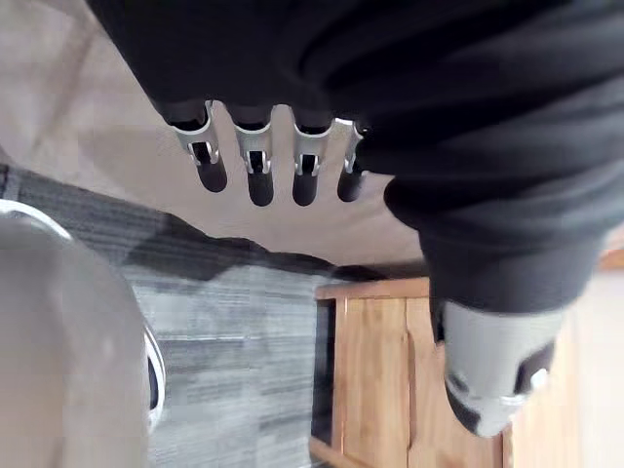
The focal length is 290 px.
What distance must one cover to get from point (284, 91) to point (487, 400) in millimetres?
120

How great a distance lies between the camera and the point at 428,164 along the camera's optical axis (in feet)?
0.202

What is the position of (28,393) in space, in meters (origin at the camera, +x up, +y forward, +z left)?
(-0.069, 0.134, 0.134)

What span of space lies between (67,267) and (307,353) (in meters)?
0.630

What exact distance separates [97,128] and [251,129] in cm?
17.9

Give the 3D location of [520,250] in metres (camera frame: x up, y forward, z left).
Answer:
(-0.001, 0.062, -0.042)

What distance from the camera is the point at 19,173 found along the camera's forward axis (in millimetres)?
466

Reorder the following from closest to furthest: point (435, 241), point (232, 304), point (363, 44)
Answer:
point (363, 44) → point (435, 241) → point (232, 304)

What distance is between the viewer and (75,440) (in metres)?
0.143

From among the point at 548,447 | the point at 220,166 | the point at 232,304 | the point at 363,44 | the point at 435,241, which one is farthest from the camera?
the point at 232,304

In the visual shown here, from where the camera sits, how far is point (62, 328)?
154 mm

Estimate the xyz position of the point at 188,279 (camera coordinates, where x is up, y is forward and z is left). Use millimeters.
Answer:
(-76, 618, 274)

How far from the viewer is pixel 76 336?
15.8cm

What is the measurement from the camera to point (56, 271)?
0.533ft

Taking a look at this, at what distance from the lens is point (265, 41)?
6.2 cm

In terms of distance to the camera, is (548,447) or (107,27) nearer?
(107,27)

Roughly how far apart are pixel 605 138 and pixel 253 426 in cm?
77.7

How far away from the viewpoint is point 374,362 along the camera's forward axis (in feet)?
2.324

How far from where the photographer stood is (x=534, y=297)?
0.068 metres

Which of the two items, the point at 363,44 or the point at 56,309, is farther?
the point at 56,309

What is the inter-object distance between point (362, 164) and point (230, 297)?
2.121ft

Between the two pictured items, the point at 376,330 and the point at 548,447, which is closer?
the point at 548,447

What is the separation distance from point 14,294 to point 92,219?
0.461m
